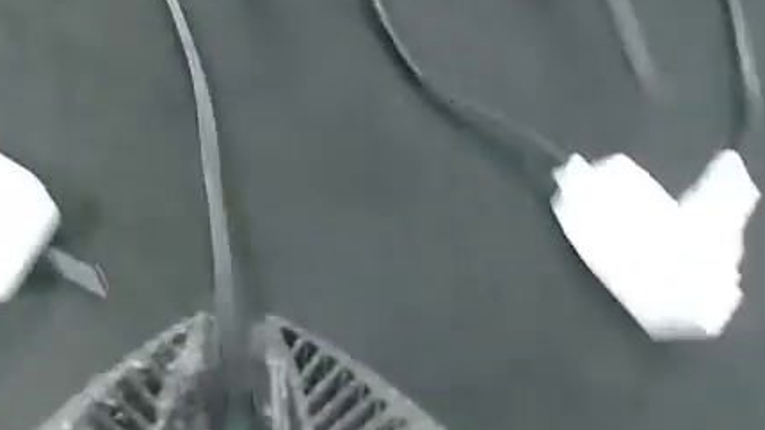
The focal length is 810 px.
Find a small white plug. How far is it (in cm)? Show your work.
Position in the image: (666, 254)
Edges: (574, 248), (741, 244)
Size in pixels = sqrt((741 - 574)**2 + (248 - 244)**2) = 167 px
Real size ~ 5.1 cm
Distance = focal length * real size / size in pixels = 810 * 5.1 / 167 = 24.7 cm
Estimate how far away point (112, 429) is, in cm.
10.2
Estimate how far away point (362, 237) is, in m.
0.249
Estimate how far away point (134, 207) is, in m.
0.232
